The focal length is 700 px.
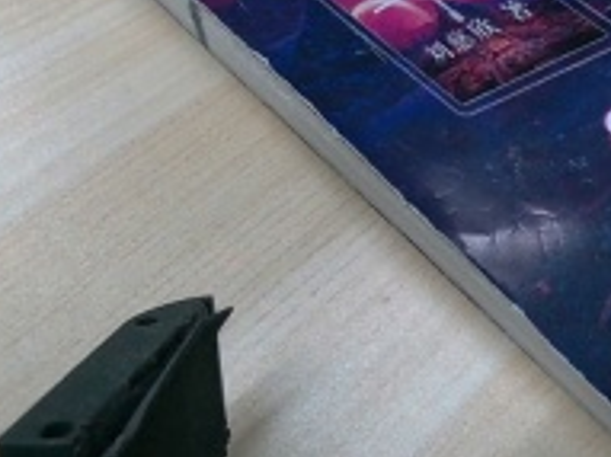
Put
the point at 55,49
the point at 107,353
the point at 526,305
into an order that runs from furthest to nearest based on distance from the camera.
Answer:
the point at 55,49, the point at 526,305, the point at 107,353

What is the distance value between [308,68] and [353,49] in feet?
0.033

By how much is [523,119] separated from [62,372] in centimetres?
9.2

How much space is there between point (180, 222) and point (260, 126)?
26 millimetres

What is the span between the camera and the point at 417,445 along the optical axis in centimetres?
10.5

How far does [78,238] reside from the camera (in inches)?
5.24

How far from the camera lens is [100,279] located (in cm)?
12.8

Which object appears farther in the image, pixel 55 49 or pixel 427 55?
pixel 55 49

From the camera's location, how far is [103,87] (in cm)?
15.2

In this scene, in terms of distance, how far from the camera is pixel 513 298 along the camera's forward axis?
110mm

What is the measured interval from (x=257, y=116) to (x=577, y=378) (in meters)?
0.080

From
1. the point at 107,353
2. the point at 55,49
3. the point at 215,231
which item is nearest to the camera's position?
the point at 107,353

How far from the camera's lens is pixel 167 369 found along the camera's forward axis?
7.8 centimetres

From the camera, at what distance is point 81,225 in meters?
0.134

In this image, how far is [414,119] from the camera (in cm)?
13.0

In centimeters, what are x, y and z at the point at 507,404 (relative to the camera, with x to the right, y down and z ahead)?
(3.2, 2.8, 10.7)

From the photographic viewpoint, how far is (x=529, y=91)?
0.431 ft

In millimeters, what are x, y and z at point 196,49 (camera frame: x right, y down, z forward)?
(-22, -37, 156)

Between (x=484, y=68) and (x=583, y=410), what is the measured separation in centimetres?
6.9

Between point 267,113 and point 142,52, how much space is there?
0.032 m

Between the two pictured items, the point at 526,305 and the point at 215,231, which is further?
the point at 215,231

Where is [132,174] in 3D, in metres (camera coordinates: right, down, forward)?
(-0.032, -0.010, 0.139)

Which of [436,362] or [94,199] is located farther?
[94,199]
